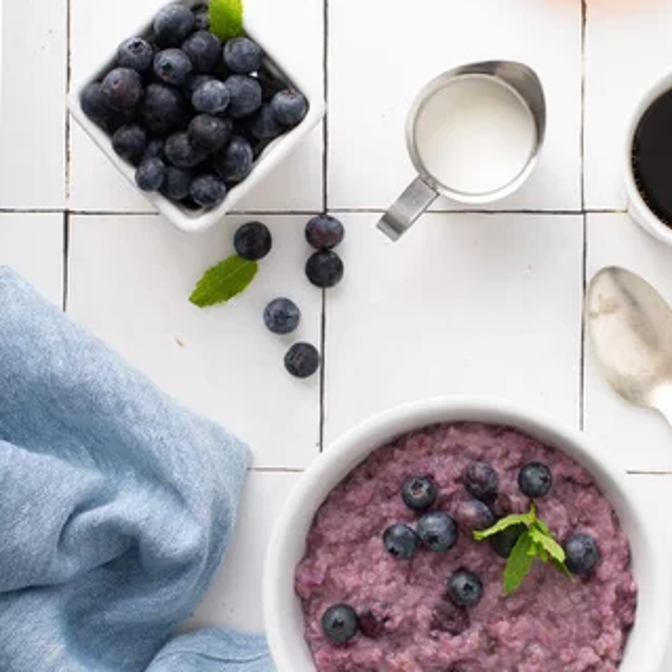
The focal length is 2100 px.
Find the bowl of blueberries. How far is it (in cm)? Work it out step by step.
Pixel: (194, 112)
Edges: (91, 76), (293, 148)
Size in the image = sqrt((293 - 91)**2 + (148 - 76)**2) = 214 px
Physical size ~ 8.1 cm
Distance from the camera = focal length * physical size / size in the image = 2100 * 8.1 / 214 = 79.5 cm
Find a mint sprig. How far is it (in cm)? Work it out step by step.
Pixel: (525, 548)
Edges: (500, 519), (567, 576)
Size in the image = sqrt((567 - 500)**2 + (576 - 519)**2) = 88 px
Physical size ~ 3.2 cm
Distance from the camera = focal length * physical size / size in the image = 2100 * 3.2 / 88 = 76.4 cm
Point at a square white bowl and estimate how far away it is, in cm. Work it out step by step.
Pixel: (262, 161)
Edges: (91, 137), (314, 127)
Size in the image = sqrt((314 - 91)**2 + (137 - 127)**2) = 223 px
Physical size ~ 8.6 cm
Distance from the camera = focal length * physical size / size in the image = 2100 * 8.6 / 223 = 81.0 cm
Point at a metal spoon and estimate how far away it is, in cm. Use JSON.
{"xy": [660, 386], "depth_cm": 84.6}
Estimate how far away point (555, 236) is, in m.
0.851
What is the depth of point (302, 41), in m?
0.854
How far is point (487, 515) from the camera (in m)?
0.774
